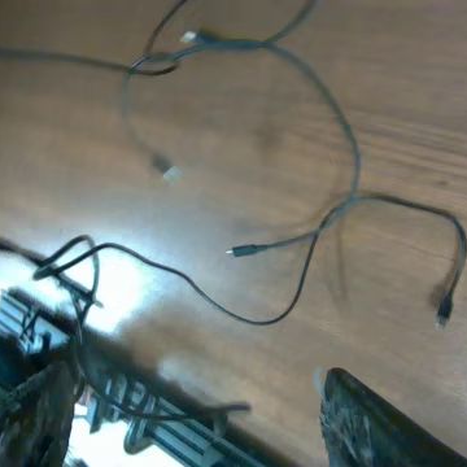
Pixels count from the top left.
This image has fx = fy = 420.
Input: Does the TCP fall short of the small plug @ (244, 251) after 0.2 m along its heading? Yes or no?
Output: yes
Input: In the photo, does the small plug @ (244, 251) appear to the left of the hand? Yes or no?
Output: no
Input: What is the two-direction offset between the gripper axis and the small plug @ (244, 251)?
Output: right 0.045 m, then down 0.141 m
